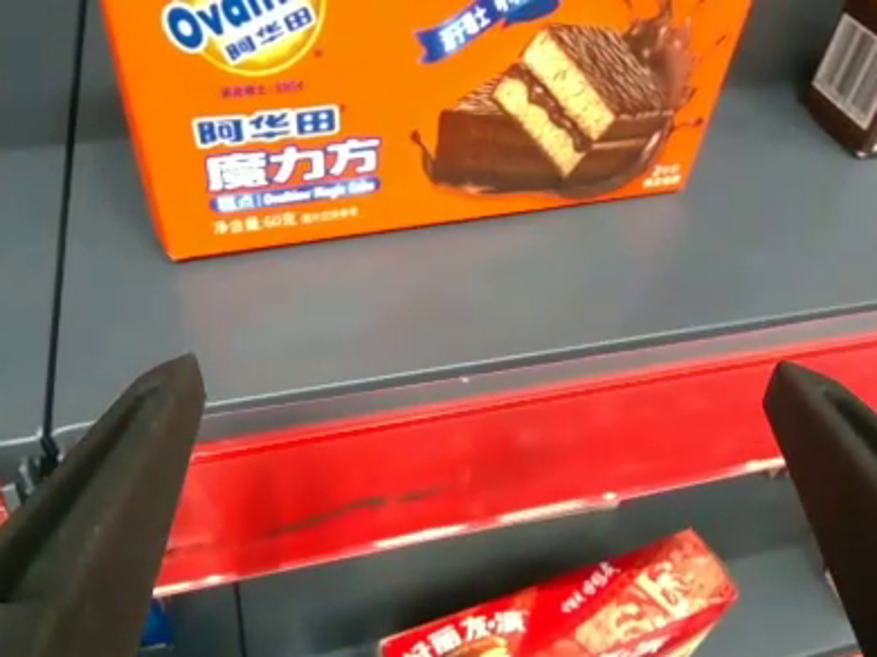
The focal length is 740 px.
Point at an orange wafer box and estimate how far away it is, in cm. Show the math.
Position in the image: (419, 113)
Opposite edges: (131, 130), (704, 130)
Size in the image = 704 - 131 = 573 px
True size ≈ 17.7 cm
Depth = focal length × true size / size in the image = 740 × 17.7 / 573 = 22.9 cm
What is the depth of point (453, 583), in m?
0.597
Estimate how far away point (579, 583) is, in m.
0.493
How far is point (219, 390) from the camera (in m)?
0.198
